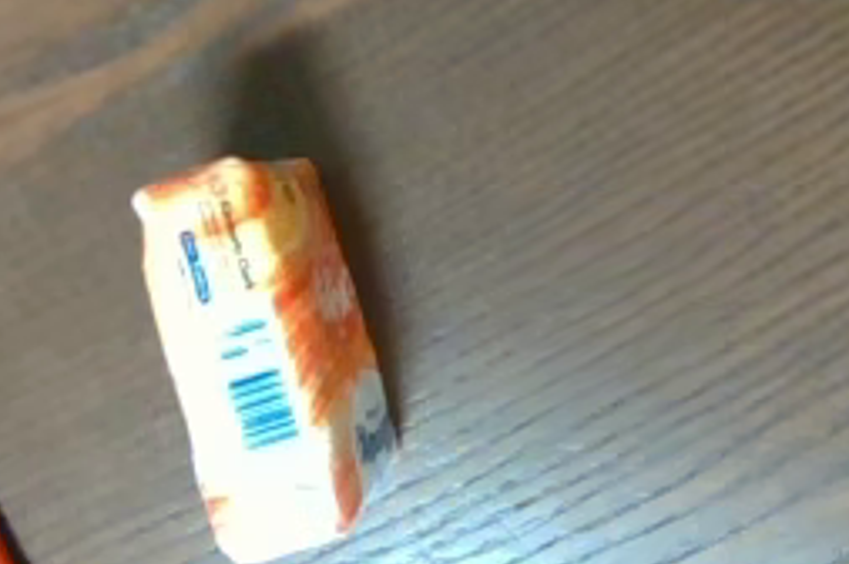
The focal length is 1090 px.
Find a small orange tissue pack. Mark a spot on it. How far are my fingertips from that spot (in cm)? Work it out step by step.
Where the fingertips would meet: pixel (497, 539), depth ≈ 9.5 cm
Small orange tissue pack: pixel (266, 347), depth ≈ 20.4 cm
Forward = object depth − fingertip depth = 20.4 − 9.5 = 10.9 cm
Right of the fingertips ≈ -4.3 cm
Down from the fingertips ≈ 0.4 cm
Distance = √(forward² + right² + down²) = √(10.9² + (-4.3)² + 0.4²) = 11.7 cm
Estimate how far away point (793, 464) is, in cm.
24.7
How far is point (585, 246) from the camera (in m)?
0.25
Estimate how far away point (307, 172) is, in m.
0.24
